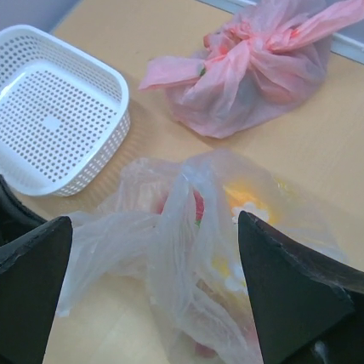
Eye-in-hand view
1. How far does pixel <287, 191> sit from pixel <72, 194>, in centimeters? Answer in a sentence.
The Euclidean distance from pixel <72, 194> to pixel <287, 191> measures 33.0cm.
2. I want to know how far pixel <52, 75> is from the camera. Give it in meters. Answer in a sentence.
From where the picture was taken, pixel <52, 75> is about 0.662m away.
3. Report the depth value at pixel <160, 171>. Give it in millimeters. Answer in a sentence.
In camera coordinates, pixel <160, 171> has a depth of 515mm.
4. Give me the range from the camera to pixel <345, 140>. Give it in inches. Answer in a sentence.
The z-distance from the camera to pixel <345, 140> is 19.8in.
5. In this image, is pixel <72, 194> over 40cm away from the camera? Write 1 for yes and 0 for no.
1
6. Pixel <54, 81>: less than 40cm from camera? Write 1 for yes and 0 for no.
0
